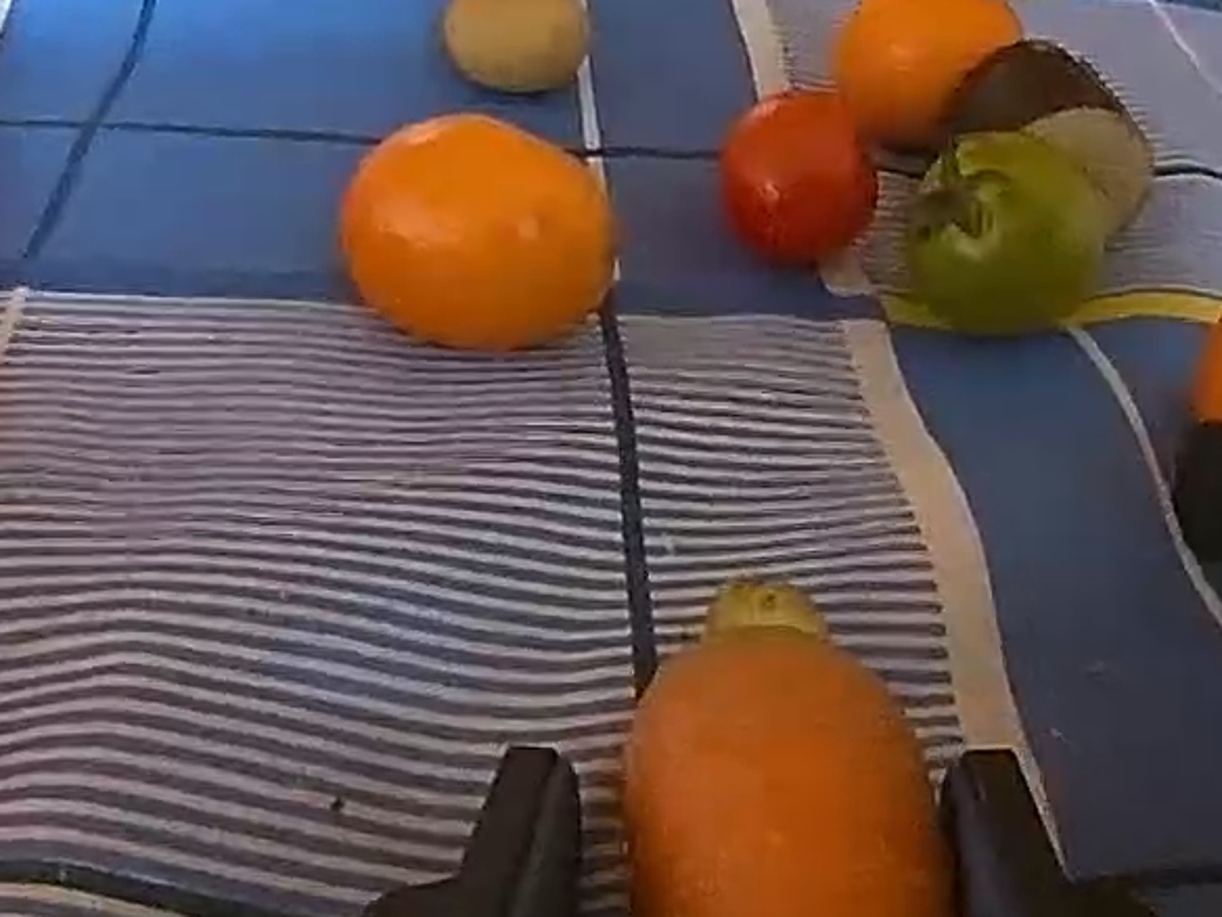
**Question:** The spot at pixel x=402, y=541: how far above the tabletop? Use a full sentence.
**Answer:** Measured up from the tabletop, the spot at pixel x=402, y=541 is at 0.000m.

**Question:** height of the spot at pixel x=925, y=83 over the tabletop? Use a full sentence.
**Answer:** Measured up from the tabletop, the spot at pixel x=925, y=83 is at 0.017m.

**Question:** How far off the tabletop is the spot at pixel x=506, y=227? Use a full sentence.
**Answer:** The spot at pixel x=506, y=227 is 0.019m above the tabletop.

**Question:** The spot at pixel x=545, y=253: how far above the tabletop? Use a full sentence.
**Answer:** The spot at pixel x=545, y=253 is 0.015m above the tabletop.

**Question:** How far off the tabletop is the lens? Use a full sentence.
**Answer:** The lens's height over the tabletop is 0.114m.

